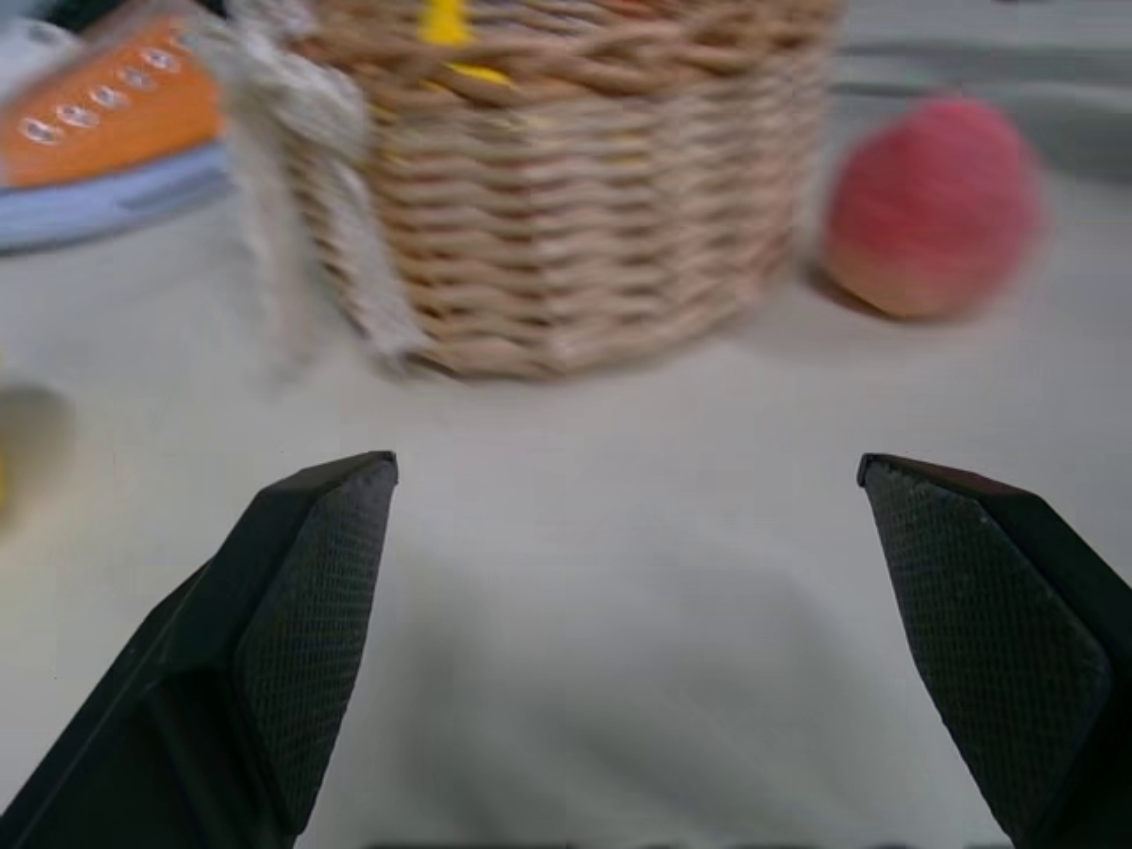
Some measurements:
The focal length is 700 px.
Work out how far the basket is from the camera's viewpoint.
About 0.187 metres
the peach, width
About 0.066 metres
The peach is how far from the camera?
About 0.213 metres
